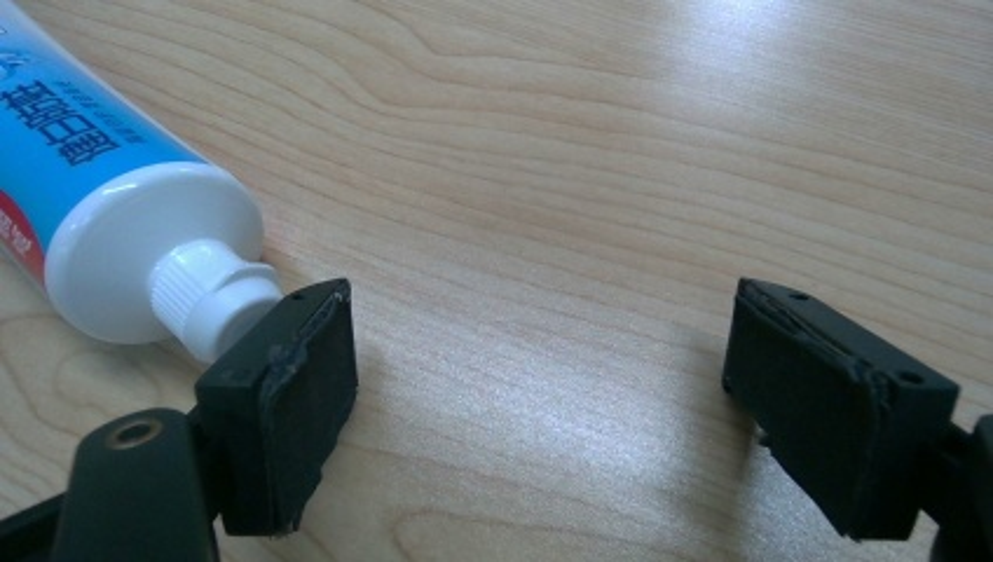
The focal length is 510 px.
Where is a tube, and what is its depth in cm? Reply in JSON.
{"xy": [106, 200], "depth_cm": 8.2}
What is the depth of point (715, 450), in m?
0.098
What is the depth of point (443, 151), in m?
0.136
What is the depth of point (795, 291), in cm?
8.3
